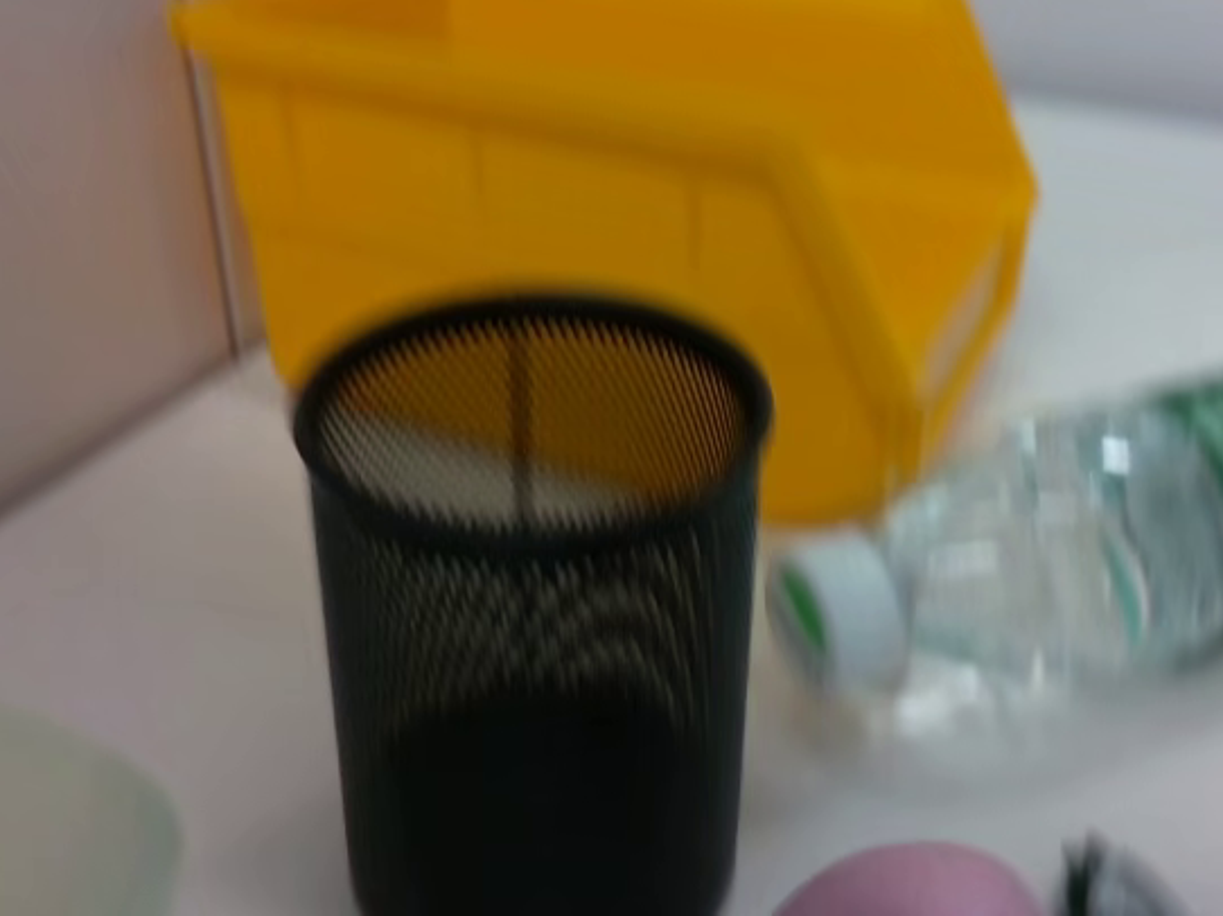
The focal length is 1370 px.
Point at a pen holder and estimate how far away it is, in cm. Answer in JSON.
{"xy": [533, 603], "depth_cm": 20.8}
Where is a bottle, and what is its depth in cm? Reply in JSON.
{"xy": [1054, 558], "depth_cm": 30.3}
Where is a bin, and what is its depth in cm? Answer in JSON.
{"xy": [653, 172], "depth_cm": 33.1}
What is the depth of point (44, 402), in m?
0.39
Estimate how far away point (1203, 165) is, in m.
0.62
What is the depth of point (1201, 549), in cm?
30.7
